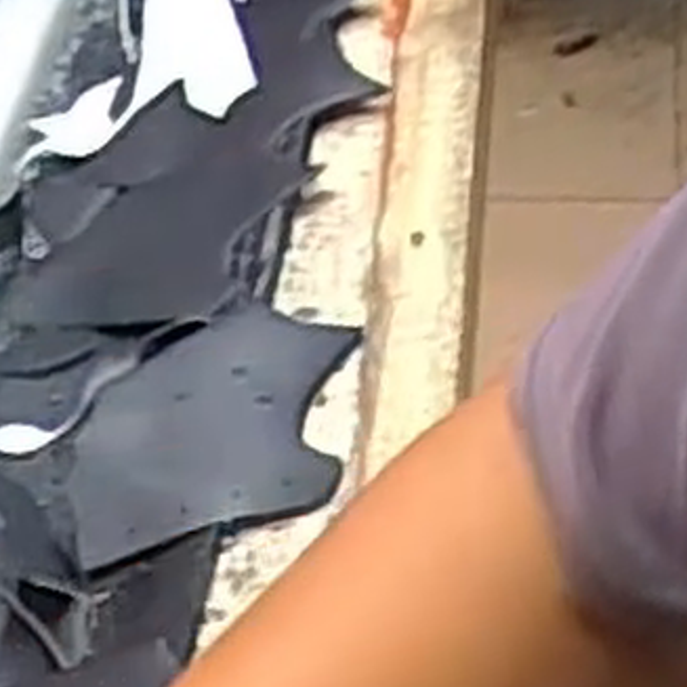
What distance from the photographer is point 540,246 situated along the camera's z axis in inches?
86.04

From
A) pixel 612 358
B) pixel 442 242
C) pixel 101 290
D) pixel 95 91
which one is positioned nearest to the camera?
pixel 612 358

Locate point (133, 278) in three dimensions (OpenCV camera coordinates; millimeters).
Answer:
(-90, -28, 724)

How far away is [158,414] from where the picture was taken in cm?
65.5

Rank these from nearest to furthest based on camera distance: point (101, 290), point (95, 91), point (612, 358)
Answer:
point (612, 358) → point (101, 290) → point (95, 91)

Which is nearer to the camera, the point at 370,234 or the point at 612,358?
the point at 612,358

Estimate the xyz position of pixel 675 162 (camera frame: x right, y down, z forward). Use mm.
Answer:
(452, -246, 2267)

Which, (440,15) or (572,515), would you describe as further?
(440,15)

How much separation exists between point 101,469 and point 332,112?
8.55 inches

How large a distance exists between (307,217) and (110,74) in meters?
0.169

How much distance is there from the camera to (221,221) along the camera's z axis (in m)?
0.724

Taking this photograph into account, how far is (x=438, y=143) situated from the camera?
69.4 cm

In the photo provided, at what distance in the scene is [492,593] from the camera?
38.3 centimetres

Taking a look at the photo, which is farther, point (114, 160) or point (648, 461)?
point (114, 160)

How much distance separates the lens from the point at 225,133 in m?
0.764

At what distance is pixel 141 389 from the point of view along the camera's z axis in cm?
66.8

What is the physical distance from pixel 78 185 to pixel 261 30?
12.0 centimetres

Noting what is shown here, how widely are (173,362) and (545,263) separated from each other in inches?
60.40

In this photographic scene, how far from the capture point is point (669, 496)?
0.365 meters

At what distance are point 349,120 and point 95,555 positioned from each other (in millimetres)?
255

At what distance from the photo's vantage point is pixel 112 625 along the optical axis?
0.589m

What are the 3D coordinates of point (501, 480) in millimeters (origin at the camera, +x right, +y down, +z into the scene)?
(38, 33, 402)

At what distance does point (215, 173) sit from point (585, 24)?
175.3 cm
